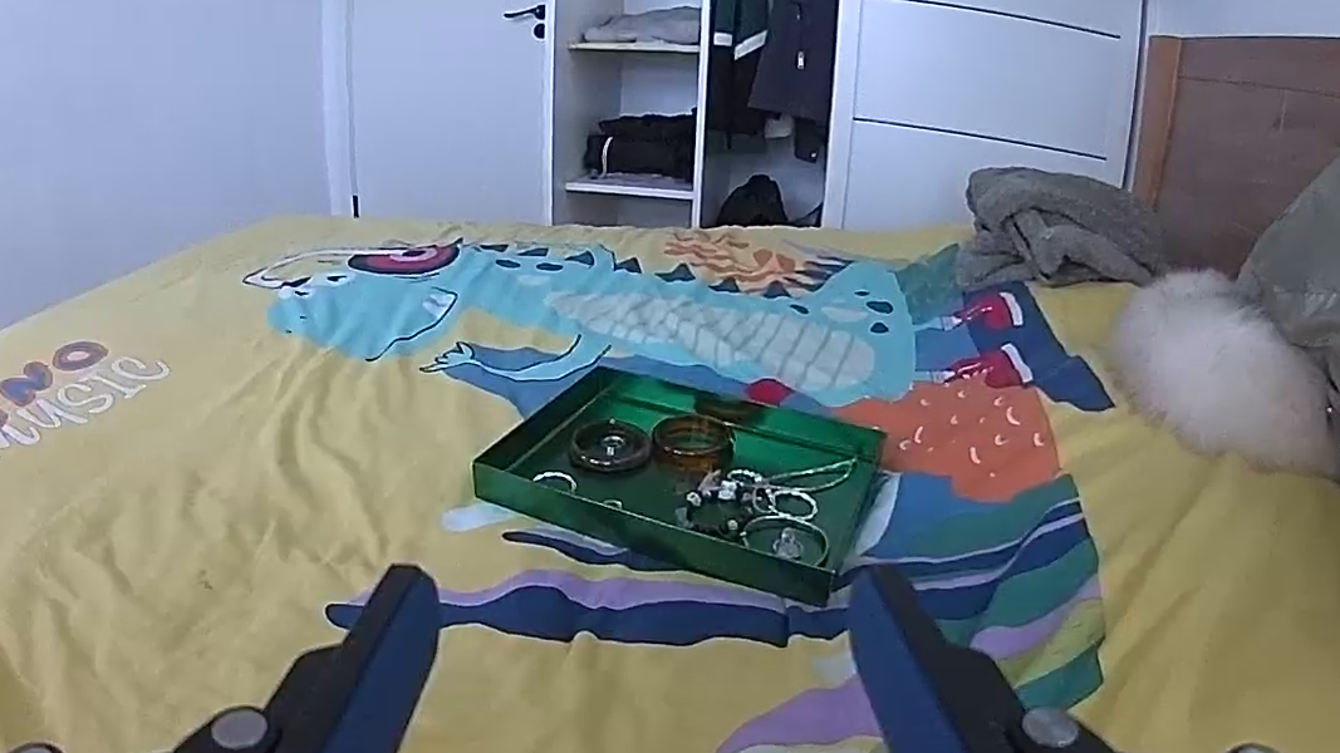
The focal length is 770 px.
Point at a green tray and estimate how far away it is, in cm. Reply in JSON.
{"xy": [770, 437], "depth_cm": 72.8}
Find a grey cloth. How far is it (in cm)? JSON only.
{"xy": [1042, 227], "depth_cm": 92.6}
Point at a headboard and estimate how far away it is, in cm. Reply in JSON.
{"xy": [1237, 121], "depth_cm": 92.1}
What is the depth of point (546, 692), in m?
0.44
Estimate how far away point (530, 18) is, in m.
2.36
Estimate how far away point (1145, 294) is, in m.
0.64
